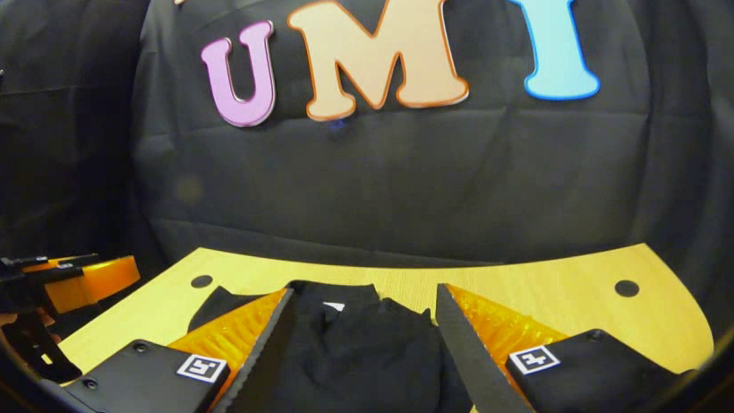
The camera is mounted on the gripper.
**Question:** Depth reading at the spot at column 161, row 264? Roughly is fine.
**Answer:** It's roughly 966 millimetres from the lens.

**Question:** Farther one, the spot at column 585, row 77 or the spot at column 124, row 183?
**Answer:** That would be the spot at column 124, row 183.

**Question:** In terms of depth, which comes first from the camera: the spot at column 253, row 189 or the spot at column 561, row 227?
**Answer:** The spot at column 561, row 227 is nearer the lens.

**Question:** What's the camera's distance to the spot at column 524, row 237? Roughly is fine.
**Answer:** Roughly 576 millimetres from the viewpoint.

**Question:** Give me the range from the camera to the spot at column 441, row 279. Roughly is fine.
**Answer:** Its depth is about 485 millimetres.

